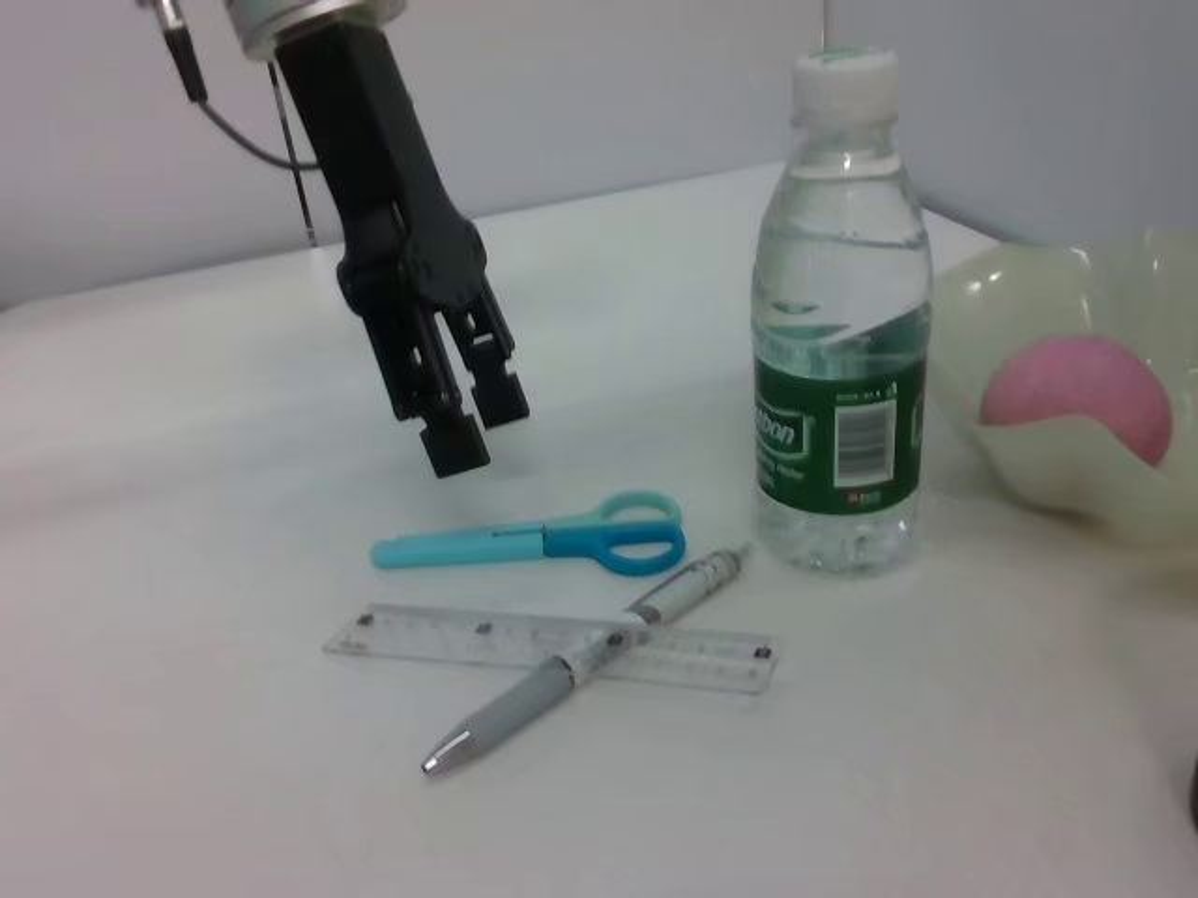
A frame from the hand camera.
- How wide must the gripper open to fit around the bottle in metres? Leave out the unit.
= 0.059
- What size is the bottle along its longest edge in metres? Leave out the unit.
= 0.180
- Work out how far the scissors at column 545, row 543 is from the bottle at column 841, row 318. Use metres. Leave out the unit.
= 0.150
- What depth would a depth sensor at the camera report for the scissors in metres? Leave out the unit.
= 0.445
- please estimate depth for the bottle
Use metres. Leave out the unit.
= 0.367
